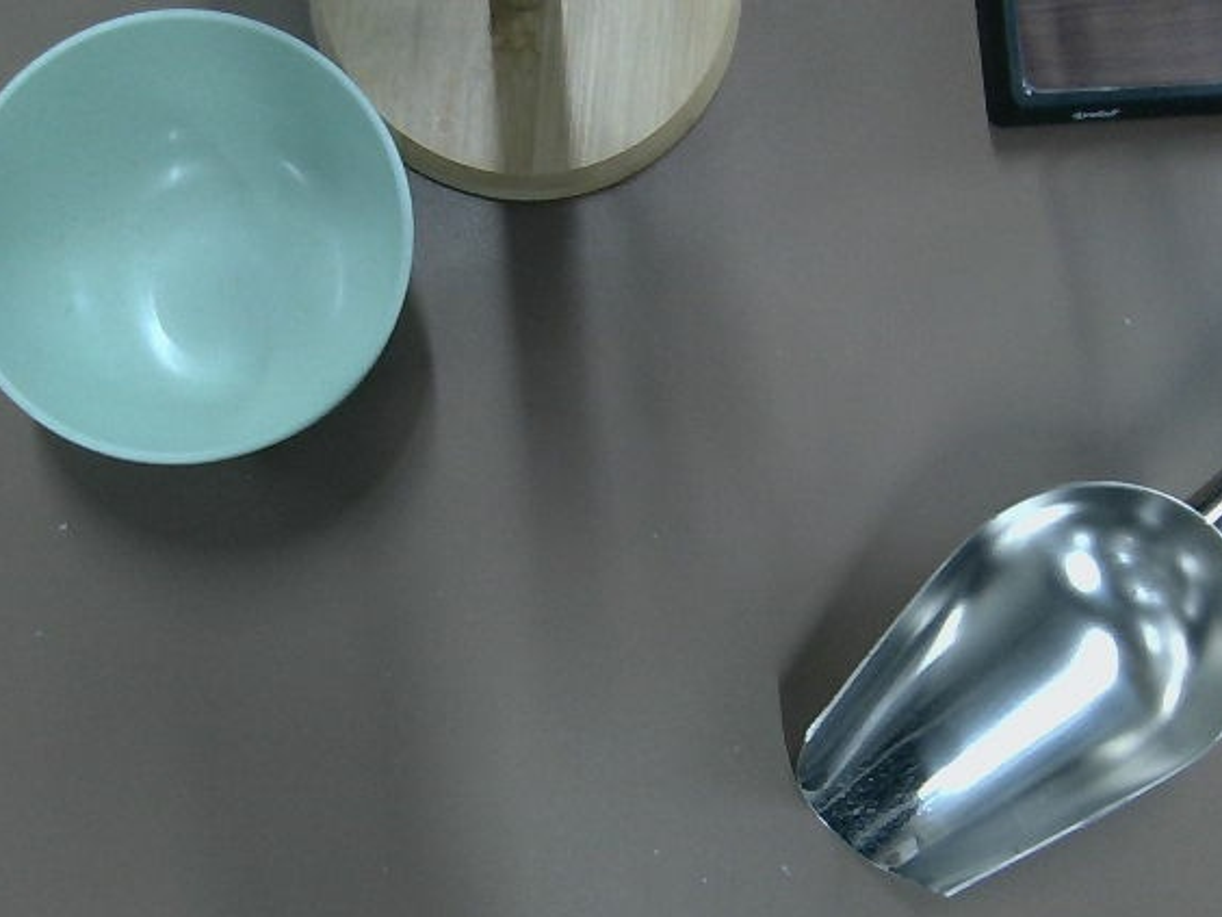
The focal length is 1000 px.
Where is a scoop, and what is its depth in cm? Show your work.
Position in the image: (1058, 673)
Opposite edges: (972, 536), (1122, 802)
Apparent size = √((1122 - 972)² + (802 - 536)²) = 305 px
Real size ≈ 9.8 cm
Distance from the camera = focal length × real size / apparent size = 1000 × 9.8 / 305 = 32.1 cm
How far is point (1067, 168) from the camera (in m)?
0.356
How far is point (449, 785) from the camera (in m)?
0.337
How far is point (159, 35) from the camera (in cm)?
29.9
